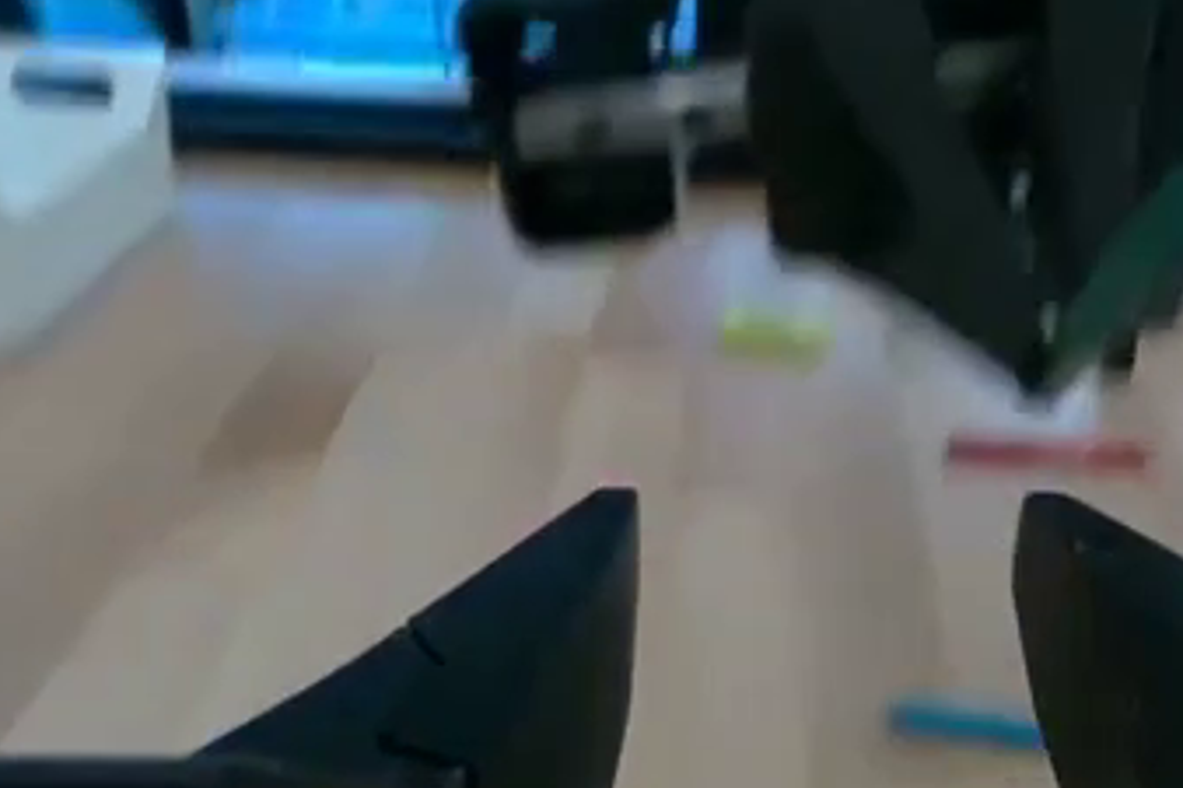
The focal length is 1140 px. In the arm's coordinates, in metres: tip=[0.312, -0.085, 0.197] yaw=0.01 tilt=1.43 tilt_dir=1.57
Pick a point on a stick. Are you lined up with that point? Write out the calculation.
Stick: at (1048, 453)
Spot straight below the gripper: below the image
Offset right in the image ≈ 0.136 m
Offset up in the image ≈ 0.317 m
Image right, in the arm's axes = (cos(yaw), sin(yaw)) = (cos(0.01), sin(0.01)) = (1.000, 0.010)
Image up, in the arm's axes = (-sin(yaw), cos(yaw)) = (-0.010, 1.000)
Move = offset right × image right + offset up × image up = 0.136 × (1.000, 0.010) + 0.317 × (-0.010, 1.000) = (0.133, 0.318) m
New position = tip + move = (0.312, -0.085) + (0.133, 0.318) = (0.445, 0.233) m
Length of the move = √(0.133² + 0.318²) = 0.345 m
Lined up (within 0.02 m)? 0.345 ≥ 0.02, so no
